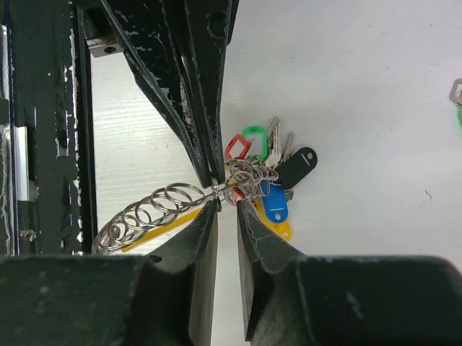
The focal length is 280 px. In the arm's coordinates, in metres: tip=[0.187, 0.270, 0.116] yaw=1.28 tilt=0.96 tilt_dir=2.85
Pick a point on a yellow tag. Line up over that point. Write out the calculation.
Yellow tag: at (283, 228)
Going straight down, the gripper lands at: (227, 200)
Error right in the picture ≈ 0.050 m
Error up in the picture ≈ -0.025 m
Picture right, in the arm's axes = (cos(yaw), sin(yaw)) = (cos(1.28), sin(1.28)) = (0.287, 0.958)
Picture up, in the arm's axes = (-sin(yaw), cos(yaw)) = (-0.958, 0.287)
Move = error right × picture right + error up × picture up = 0.050 × (0.287, 0.958) + (-0.025) × (-0.958, 0.287) = (0.038, 0.041) m
Goal = tip + move = (0.187, 0.270) + (0.038, 0.041) = (0.225, 0.311) m
Length of the move = √(0.038² + 0.041²) = 0.056 m
Lined up already (within 0.02 m)? 0.056 ≥ 0.02, so no
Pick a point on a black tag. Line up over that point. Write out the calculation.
Black tag: at (302, 162)
Going straight down, the gripper lands at: (227, 200)
Error right in the picture ≈ 0.067 m
Error up in the picture ≈ 0.035 m
Picture right, in the arm's axes = (cos(yaw), sin(yaw)) = (cos(1.28), sin(1.28)) = (0.287, 0.958)
Picture up, in the arm's axes = (-sin(yaw), cos(yaw)) = (-0.958, 0.287)
Move = error right × picture right + error up × picture up = 0.067 × (0.287, 0.958) + 0.035 × (-0.958, 0.287) = (-0.014, 0.074) m
Goal = tip + move = (0.187, 0.270) + (-0.014, 0.074) = (0.173, 0.344) m
Length of the move = √((-0.014)² + 0.074²) = 0.075 m
Lined up already (within 0.02 m)? 0.075 ≥ 0.02, so no
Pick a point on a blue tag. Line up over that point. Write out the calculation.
Blue tag: at (276, 210)
Going straight down, the gripper lands at: (227, 200)
Error right in the picture ≈ 0.043 m
Error up in the picture ≈ -0.008 m
Picture right, in the arm's axes = (cos(yaw), sin(yaw)) = (cos(1.28), sin(1.28)) = (0.287, 0.958)
Picture up, in the arm's axes = (-sin(yaw), cos(yaw)) = (-0.958, 0.287)
Move = error right × picture right + error up × picture up = 0.043 × (0.287, 0.958) + (-0.008) × (-0.958, 0.287) = (0.020, 0.039) m
Goal = tip + move = (0.187, 0.270) + (0.020, 0.039) = (0.207, 0.309) m
Length of the move = √(0.020² + 0.039²) = 0.044 m
Lined up already (within 0.02 m)? 0.044 ≥ 0.02, so no
